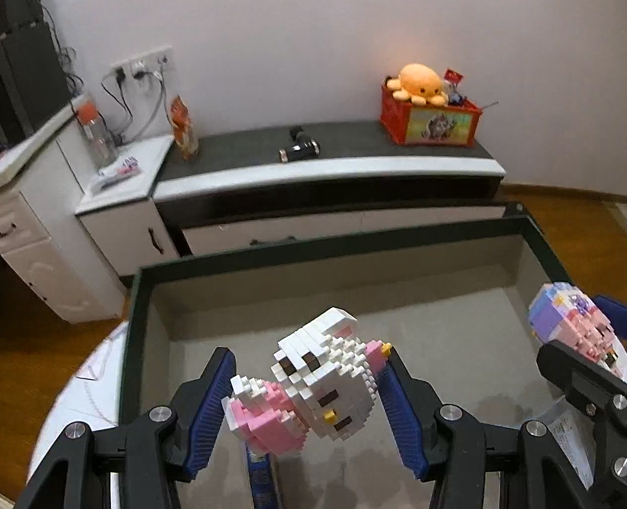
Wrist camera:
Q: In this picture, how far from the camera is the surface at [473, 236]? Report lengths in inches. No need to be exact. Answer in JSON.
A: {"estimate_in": 8}
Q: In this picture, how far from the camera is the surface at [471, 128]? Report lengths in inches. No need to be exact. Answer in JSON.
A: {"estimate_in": 37}
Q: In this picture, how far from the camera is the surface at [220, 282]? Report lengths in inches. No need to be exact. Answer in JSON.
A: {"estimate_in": 7}
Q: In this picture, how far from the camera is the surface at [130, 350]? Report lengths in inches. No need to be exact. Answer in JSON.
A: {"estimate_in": 5}
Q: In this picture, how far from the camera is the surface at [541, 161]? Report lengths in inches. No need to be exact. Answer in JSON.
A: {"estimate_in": 51}
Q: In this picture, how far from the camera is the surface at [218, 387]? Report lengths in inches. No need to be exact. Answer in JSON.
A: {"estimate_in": 4}
